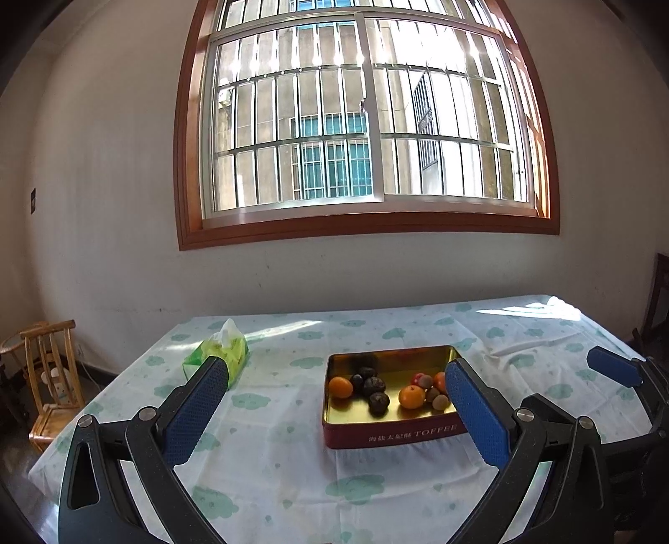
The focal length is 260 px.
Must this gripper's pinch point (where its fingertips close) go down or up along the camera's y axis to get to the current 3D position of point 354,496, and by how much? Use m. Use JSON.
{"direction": "down", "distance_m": 0.207}

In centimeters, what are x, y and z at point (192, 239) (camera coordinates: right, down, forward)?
(-54.2, -16.7, 84.9)

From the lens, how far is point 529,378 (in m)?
0.36

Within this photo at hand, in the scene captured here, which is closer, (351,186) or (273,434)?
(273,434)

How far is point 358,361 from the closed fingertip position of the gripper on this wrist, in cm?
34.2

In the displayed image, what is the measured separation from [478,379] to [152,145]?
1.22m

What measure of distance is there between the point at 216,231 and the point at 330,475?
0.84m

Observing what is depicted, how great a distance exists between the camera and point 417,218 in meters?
0.79

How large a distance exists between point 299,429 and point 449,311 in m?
0.56

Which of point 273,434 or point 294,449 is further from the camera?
point 273,434

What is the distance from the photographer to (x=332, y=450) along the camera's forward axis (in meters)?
0.29

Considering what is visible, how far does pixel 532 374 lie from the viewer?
370 mm

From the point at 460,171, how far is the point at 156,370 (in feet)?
4.17

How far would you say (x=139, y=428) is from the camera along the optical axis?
0.05 metres

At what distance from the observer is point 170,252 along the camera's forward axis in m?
0.87

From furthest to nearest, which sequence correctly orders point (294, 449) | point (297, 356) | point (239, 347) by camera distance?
point (297, 356)
point (239, 347)
point (294, 449)

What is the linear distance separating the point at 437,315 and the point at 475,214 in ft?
1.27

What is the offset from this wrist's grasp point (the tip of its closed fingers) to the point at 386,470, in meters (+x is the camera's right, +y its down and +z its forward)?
(0.062, 0.196, 0.124)

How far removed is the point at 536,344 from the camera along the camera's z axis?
1.509ft

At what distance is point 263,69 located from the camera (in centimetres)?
85.1

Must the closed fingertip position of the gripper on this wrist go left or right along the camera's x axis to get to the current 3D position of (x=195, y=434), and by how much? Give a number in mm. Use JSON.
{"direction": "left", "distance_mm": 53}

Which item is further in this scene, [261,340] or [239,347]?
[261,340]

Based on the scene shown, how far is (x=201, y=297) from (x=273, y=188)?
54.2 centimetres

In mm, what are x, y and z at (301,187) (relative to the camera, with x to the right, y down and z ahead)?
(-147, -401, 1013)

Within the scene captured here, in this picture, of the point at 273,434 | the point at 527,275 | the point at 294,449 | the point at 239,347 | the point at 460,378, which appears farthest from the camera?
the point at 527,275

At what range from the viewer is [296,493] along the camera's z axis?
0.735 ft

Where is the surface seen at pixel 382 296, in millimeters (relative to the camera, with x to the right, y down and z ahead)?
(158, 42, 872)
